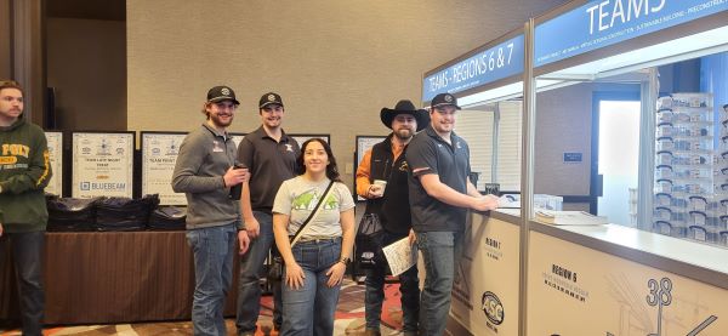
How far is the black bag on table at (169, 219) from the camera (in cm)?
387.5
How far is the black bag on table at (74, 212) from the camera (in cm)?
372.6
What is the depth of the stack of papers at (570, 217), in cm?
243.2
